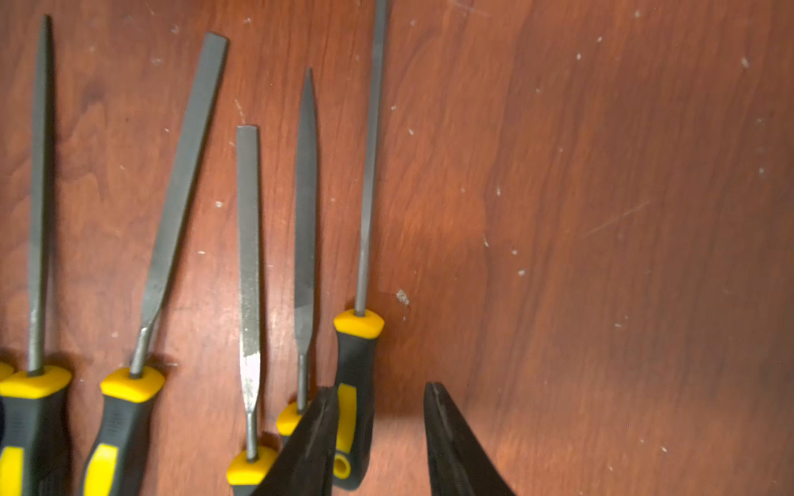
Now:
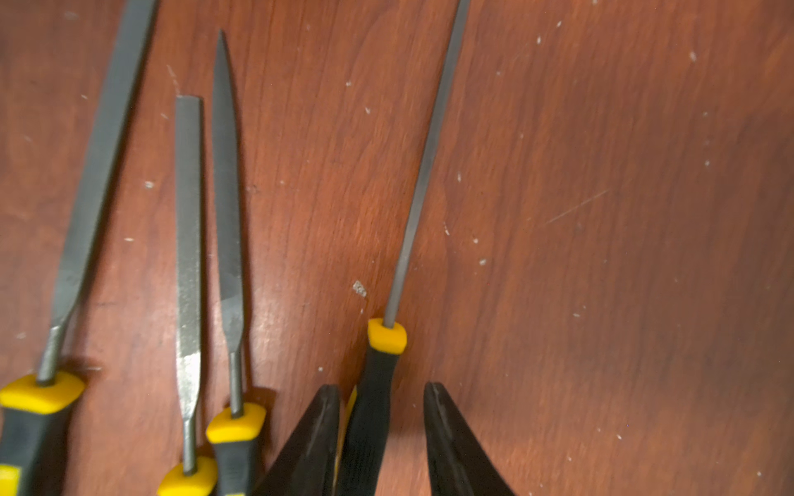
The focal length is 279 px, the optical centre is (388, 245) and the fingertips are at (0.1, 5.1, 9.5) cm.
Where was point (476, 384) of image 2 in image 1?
[515, 390]
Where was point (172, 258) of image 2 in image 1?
[236, 268]
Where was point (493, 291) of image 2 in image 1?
[532, 301]
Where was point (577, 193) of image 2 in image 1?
[619, 205]
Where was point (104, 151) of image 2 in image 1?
[182, 176]
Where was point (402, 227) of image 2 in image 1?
[443, 239]
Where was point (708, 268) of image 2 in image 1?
[763, 278]
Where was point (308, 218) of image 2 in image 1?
[356, 232]
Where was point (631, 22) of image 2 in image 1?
[676, 31]
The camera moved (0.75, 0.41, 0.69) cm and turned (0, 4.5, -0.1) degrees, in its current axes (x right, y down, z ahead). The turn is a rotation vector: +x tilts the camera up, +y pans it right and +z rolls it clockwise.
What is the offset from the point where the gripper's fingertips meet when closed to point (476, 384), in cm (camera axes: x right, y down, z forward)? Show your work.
Match in image 1: (515, 390)
Lens distortion: small
With the camera's turn undone = (515, 390) rotated by (0, -4.5, 0.1) degrees = (489, 386)
Shift in x = 489 − 476 = 13 px
Pixels from centre = 489 − 388 = 101 px
Depth = (focal length × move right − pixels from centre × move ahead) / shift = (279 × 0.75 − 101 × 0.69) / 13 = (209.25 − 69.69) / 13 = 139.56 / 13 = 10.7 cm
Right of the camera ≈ 3.4 cm
Down from the camera ≈ 5.0 cm
Offset = (right, down, depth) − fingertips = (3.4, 5.0, 10.7) − (0.1, 5.1, 9.5) = (3.3, -0.1, 1.2) cm
Between the fingers? maybe
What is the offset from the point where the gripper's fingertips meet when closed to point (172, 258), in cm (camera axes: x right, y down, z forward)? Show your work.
Match in image 1: (236, 268)
Lens distortion: small
With the camera's turn undone = (236, 268) rotated by (0, -4.5, 0.1) degrees = (206, 269)
Shift in x = 206 − 172 = 34 px
Pixels from centre = 206 − 388 = -182 px
Depth = (focal length × move right − pixels from centre × move ahead) / shift = (279 × 0.75 − (-182) × 0.69) / 34 = (209.25 − (-125.58)) / 34 = 334.83 / 34 = 9.8 cm
Right of the camera = (x − centre x) × depth / focal length = (172 − 388) × 9.8 / 279 = -7.6 cm
Down from the camera = (y − centre y) × depth / focal length = (258 − 245) × 9.8 / 279 = 0.5 cm
Offset = (right, down, depth) − fingertips = (-7.6, 0.5, 9.8) − (0.1, 5.1, 9.5) = (-7.7, -4.6, 0.3) cm
Between the fingers? no
